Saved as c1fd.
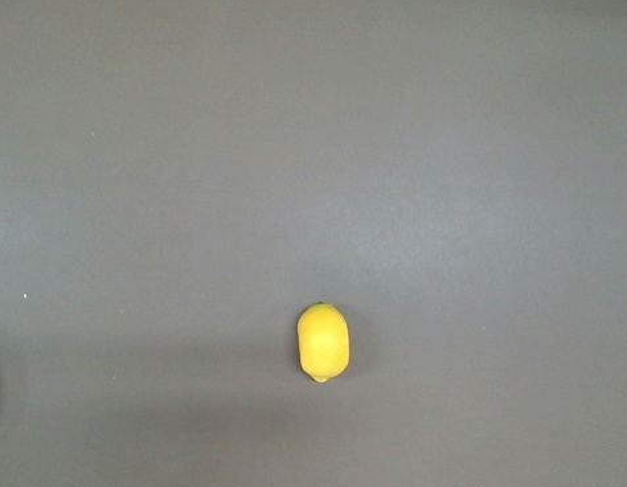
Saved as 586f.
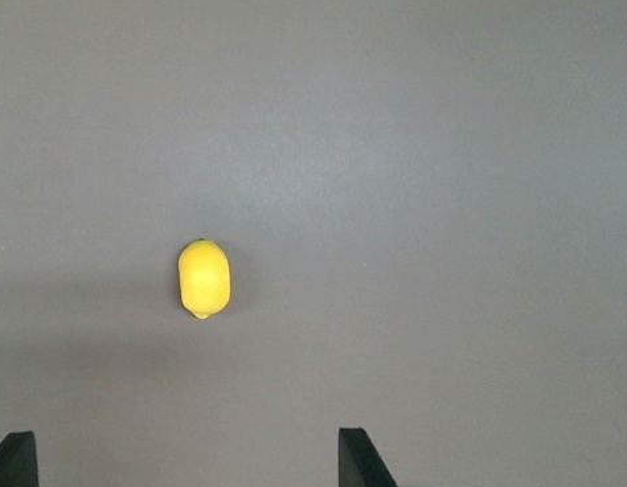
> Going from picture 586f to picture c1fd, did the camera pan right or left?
Left.
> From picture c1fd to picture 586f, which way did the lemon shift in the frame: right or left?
Left.
